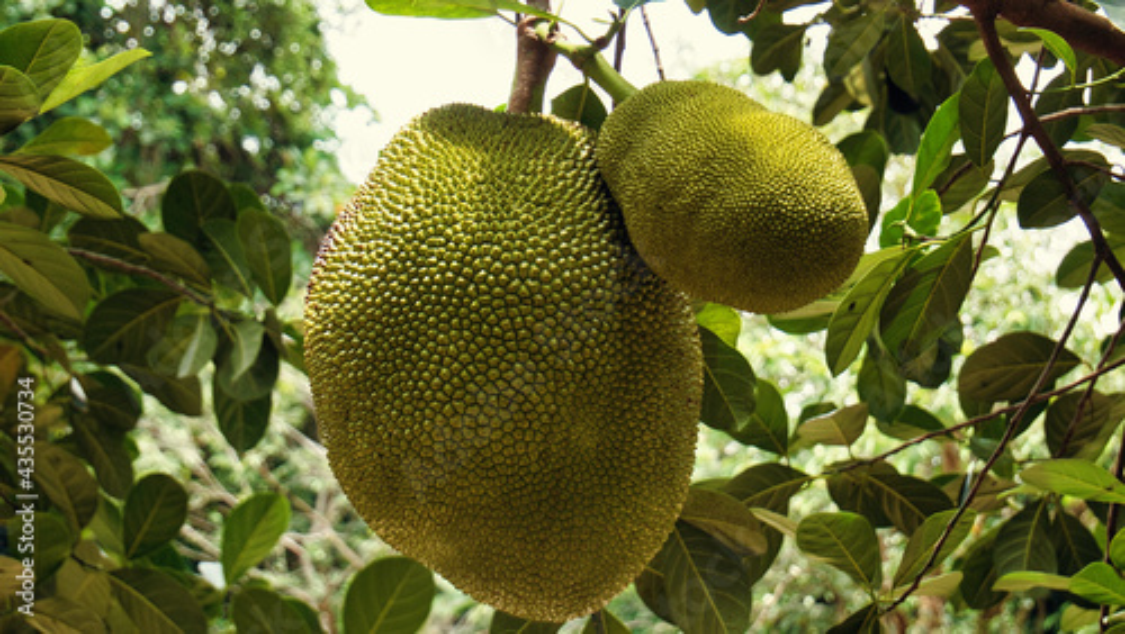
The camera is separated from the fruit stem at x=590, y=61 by 1.30 m.
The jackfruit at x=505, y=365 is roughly 0.28 m across.
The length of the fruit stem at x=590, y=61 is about 0.10 m.
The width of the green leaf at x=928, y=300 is 0.06 m.
